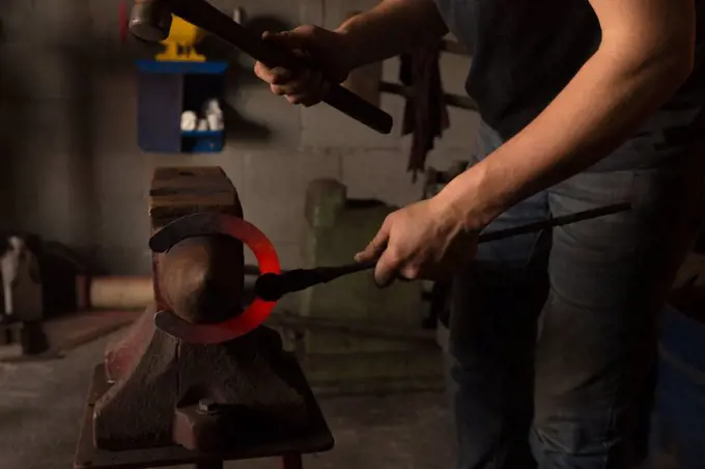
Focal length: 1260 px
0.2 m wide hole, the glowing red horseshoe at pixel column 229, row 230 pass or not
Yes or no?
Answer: Yes
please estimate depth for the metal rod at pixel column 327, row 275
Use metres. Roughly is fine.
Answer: 1.3 m
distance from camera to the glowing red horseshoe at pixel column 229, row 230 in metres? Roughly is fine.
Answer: 1.4 m
